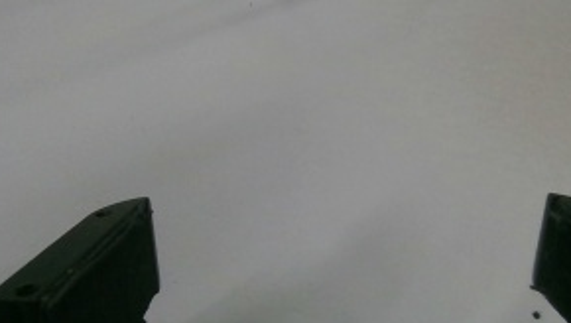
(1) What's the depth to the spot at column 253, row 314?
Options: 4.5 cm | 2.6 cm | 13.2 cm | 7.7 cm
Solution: 13.2 cm
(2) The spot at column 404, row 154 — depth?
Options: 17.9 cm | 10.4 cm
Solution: 17.9 cm
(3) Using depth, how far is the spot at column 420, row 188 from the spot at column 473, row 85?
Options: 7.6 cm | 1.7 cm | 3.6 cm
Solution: 7.6 cm
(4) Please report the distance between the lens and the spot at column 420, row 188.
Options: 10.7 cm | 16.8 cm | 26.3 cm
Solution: 16.8 cm
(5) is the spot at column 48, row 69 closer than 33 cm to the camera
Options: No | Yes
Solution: Yes
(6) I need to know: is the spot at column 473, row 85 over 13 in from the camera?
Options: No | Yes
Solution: No
